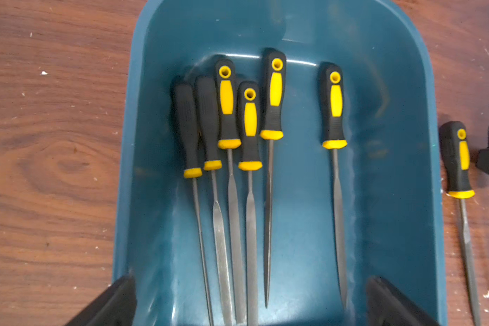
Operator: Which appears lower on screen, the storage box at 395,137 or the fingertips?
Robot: The fingertips are lower in the picture.
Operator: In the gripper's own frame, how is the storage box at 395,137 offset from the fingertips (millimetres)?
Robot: In the end effector's own frame, reaching the storage box at 395,137 takes a move of 99 mm to the right, 21 mm up and 82 mm forward.
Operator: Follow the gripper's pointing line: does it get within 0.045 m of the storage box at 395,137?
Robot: no
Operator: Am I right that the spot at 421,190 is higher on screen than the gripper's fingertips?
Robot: Yes.
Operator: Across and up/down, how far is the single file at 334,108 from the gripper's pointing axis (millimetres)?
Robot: It's 67 mm to the right and 30 mm up.
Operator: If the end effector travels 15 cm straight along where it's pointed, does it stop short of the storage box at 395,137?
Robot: no
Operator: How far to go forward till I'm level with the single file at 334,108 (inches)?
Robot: Something like 4.5 in.
